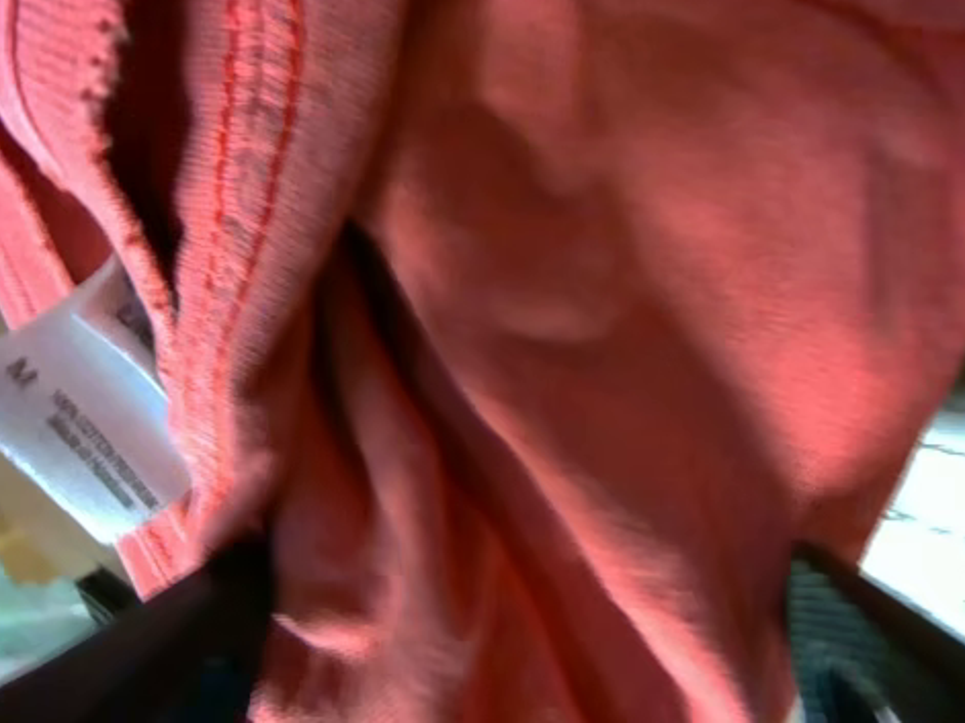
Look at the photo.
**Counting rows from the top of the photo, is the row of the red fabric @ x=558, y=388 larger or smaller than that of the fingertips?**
The row number is smaller for the red fabric @ x=558, y=388.

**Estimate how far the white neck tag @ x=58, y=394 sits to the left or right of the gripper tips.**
Close to 5.9cm to the left.

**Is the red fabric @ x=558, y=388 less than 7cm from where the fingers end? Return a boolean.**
True

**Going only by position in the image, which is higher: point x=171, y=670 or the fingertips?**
The fingertips are higher in the image.

